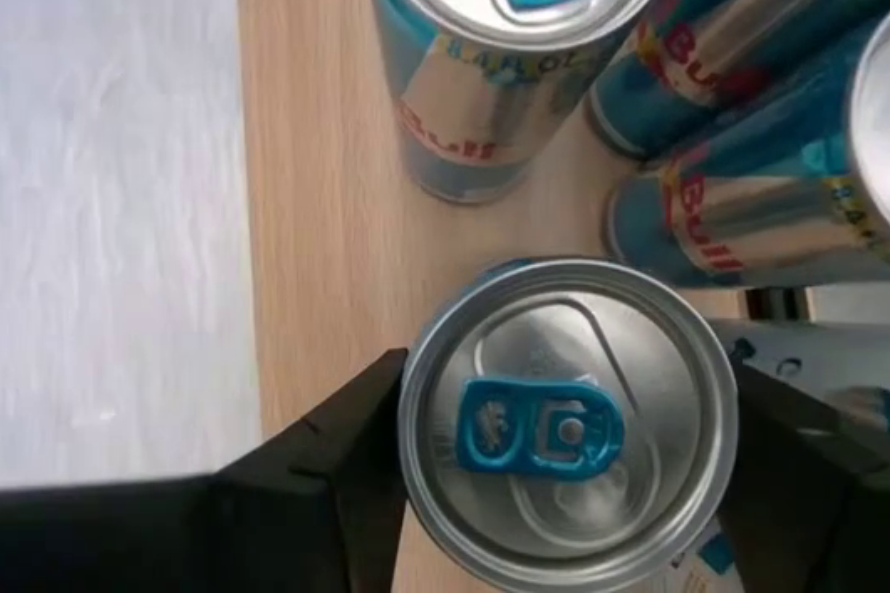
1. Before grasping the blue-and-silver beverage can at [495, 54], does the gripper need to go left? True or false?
true
